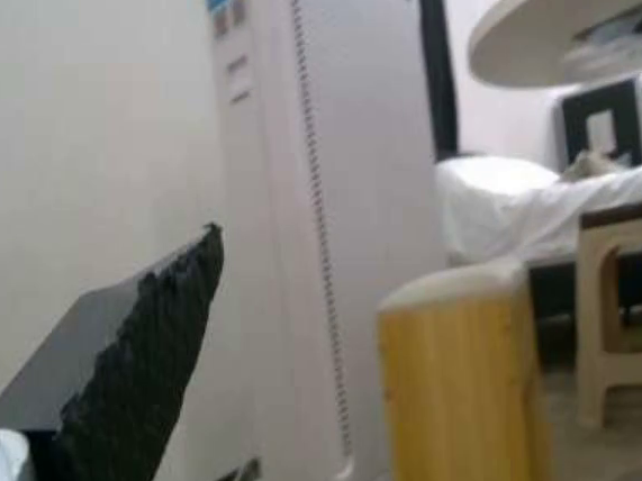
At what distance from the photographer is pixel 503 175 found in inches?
83.63

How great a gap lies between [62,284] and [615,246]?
143.8 centimetres

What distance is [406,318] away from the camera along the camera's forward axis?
877mm

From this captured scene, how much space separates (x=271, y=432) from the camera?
4.254ft

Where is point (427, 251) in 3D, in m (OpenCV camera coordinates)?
(0.322, 0.024, 1.611)

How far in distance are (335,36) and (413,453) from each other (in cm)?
77.3

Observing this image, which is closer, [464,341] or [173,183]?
[464,341]

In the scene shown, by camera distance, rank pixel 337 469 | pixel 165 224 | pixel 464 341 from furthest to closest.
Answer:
pixel 165 224 > pixel 337 469 > pixel 464 341

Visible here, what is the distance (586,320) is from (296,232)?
81.6cm

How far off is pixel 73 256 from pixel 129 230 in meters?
0.166

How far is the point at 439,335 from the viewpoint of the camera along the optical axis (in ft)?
2.791

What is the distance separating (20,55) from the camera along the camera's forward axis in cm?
145.4

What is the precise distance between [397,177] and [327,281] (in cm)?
37.7

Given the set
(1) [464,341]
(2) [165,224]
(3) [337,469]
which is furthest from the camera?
(2) [165,224]

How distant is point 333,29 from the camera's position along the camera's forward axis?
131.5 cm

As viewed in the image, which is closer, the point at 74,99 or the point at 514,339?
the point at 514,339

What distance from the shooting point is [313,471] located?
123.6 centimetres

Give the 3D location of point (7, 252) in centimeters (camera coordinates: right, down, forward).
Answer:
(-72.0, 2.2, 139.1)

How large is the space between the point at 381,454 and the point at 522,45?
80.9 cm

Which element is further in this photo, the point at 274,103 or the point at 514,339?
the point at 274,103

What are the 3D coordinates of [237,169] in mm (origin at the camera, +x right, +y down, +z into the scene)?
(-192, -127, 1355)

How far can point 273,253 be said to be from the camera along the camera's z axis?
1.302 metres

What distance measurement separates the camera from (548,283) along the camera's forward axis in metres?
1.830
